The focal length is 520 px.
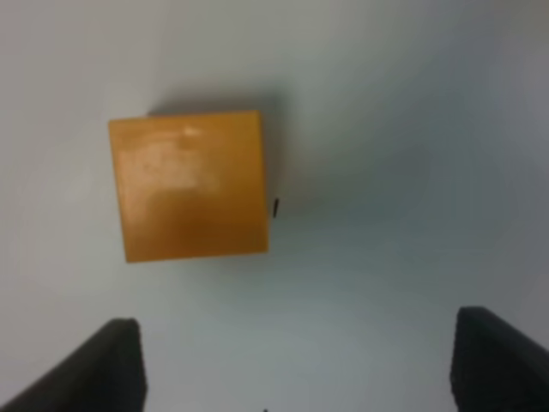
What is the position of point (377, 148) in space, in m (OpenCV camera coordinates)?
(0.036, -0.021, 0.185)

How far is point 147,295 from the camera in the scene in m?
0.19

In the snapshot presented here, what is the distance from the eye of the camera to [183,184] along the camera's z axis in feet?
0.48

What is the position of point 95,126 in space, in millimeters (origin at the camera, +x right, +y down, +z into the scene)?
(-62, -28, 182)

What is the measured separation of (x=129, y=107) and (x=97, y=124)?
13 millimetres

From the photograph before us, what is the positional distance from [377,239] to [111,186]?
9.7cm

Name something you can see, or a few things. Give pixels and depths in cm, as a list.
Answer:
- orange cube (190, 184): 14.5 cm

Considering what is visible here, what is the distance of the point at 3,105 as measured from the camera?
0.590 ft

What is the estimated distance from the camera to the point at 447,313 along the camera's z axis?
0.646 ft

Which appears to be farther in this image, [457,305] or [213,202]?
[457,305]

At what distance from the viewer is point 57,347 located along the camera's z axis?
7.77 inches

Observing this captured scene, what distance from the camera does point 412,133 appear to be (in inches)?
7.24

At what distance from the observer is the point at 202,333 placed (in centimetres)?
19.8

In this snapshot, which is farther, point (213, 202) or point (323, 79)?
point (323, 79)

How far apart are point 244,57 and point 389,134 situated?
5.7 cm

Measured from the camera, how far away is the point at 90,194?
0.611 ft

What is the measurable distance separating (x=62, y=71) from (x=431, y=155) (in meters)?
0.13
